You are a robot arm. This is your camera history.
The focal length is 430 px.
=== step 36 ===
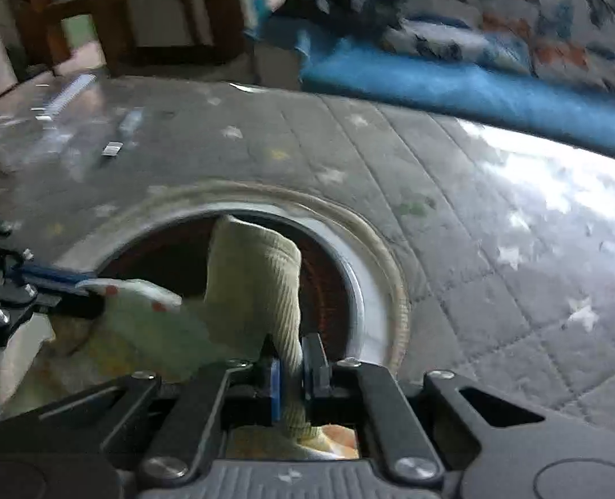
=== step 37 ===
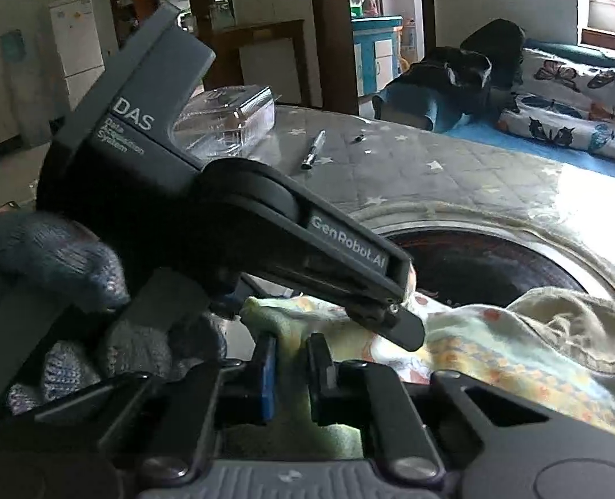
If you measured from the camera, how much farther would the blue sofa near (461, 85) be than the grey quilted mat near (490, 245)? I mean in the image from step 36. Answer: about 3.0 feet
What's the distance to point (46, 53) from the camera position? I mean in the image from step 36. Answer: about 11.1 feet
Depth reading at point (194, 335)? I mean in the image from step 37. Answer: about 0.5 feet
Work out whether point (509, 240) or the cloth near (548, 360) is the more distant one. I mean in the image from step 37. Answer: point (509, 240)
